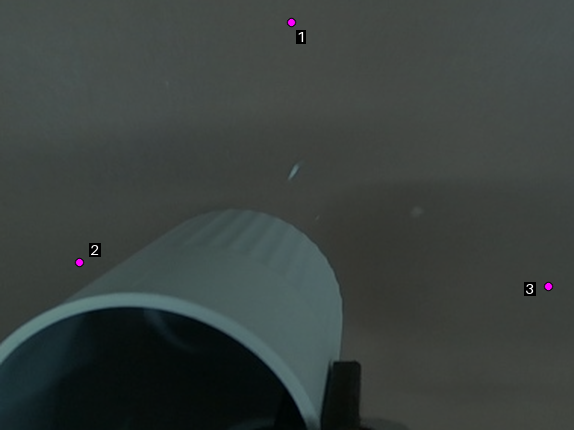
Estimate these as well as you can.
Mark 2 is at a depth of 31.6 cm.
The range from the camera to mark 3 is 26.9 cm.
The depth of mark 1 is 26.8 cm.
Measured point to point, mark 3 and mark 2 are 23.4 cm apart.
